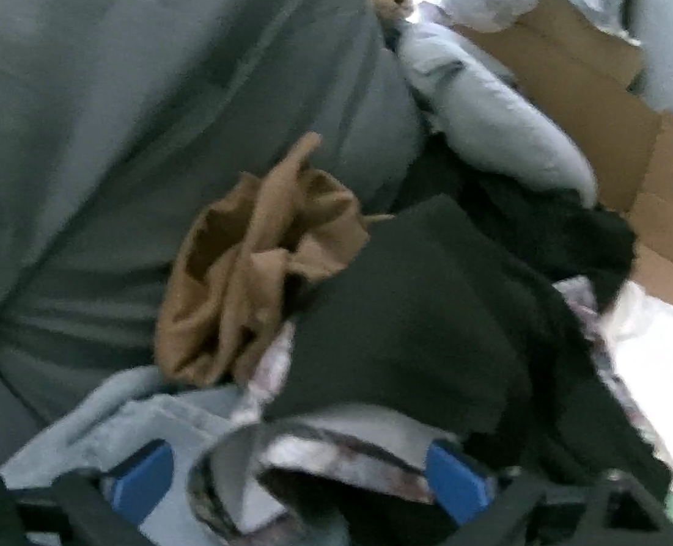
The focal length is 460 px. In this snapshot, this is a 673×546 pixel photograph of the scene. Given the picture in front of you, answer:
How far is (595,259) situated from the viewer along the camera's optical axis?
1.283ft

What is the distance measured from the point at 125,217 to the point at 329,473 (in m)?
0.200

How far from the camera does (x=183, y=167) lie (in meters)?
0.282

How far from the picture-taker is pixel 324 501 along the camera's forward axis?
196 mm

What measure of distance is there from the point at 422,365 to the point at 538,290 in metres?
0.158

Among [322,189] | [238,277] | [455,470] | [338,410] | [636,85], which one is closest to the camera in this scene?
[455,470]

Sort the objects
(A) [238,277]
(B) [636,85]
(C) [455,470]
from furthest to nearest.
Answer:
1. (B) [636,85]
2. (A) [238,277]
3. (C) [455,470]

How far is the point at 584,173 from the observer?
0.421m

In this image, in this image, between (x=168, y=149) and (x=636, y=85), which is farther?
(x=636, y=85)

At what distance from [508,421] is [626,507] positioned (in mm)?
168

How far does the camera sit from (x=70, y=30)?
20.1 cm

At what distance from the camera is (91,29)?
8.31 inches

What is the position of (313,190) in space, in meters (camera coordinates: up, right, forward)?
(0.061, -0.016, 0.329)

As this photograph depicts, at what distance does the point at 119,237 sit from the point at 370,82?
0.255 m

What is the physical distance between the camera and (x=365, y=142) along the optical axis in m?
0.381

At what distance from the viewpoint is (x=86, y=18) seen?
206 mm

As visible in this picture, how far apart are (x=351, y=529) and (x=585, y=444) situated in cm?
19.5

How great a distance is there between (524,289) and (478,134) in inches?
7.25

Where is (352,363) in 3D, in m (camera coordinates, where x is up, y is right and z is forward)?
(-0.036, 0.007, 0.180)

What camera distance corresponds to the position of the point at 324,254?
1.018ft

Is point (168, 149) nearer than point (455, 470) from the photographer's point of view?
No

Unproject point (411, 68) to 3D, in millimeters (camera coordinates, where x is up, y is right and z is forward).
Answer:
(207, 77, 416)

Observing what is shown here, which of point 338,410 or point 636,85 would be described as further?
point 636,85
